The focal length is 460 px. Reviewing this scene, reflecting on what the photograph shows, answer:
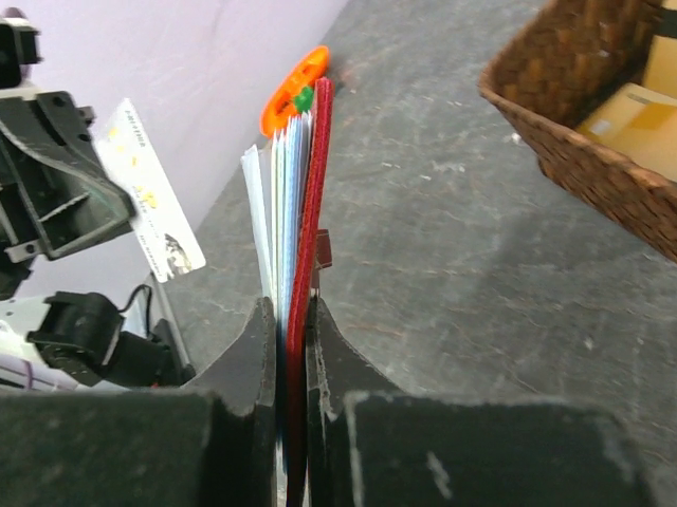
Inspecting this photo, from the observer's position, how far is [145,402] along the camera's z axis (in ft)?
0.107

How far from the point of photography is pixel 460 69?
16.42 inches

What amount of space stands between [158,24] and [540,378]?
0.741 m

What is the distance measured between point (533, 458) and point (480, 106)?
37.6cm

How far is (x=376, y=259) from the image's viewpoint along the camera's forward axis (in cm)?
36.9

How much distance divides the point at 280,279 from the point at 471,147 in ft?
0.918

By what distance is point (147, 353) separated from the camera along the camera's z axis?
0.524m

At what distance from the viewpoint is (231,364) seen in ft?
0.293

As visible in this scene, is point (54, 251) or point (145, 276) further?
point (145, 276)

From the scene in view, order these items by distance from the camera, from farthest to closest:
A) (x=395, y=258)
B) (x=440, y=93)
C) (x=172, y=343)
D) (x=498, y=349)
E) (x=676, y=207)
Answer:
(x=172, y=343), (x=440, y=93), (x=395, y=258), (x=498, y=349), (x=676, y=207)

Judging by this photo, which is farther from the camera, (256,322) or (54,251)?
(54,251)

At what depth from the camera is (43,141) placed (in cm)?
25.6

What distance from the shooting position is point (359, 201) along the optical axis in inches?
16.97

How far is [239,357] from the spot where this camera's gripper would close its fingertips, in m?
0.056

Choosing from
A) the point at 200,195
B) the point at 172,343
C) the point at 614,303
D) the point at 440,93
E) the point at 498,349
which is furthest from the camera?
the point at 200,195

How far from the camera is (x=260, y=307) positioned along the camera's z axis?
0.416 ft

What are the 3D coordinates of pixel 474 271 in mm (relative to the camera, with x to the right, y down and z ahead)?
(84, 12, 293)

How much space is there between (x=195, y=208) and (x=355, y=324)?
1.823 ft

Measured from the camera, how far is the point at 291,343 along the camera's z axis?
0.336 feet

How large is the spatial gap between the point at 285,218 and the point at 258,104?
759 millimetres

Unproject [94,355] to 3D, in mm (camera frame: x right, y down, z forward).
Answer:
(-258, 108, 462)

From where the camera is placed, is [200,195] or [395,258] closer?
[395,258]

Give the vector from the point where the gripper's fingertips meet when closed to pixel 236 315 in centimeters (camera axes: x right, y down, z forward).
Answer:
(-9.8, 5.0, 34.4)

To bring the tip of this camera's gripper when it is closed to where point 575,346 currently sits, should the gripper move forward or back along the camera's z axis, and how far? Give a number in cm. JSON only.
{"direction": "forward", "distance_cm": 7.8}

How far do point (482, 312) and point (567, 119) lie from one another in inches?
4.89

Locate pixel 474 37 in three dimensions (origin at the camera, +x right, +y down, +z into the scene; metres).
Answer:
(0.123, -0.198, 0.428)

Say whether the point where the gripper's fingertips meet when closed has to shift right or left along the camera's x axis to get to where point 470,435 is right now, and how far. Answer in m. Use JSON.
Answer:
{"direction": "right", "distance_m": 0.024}
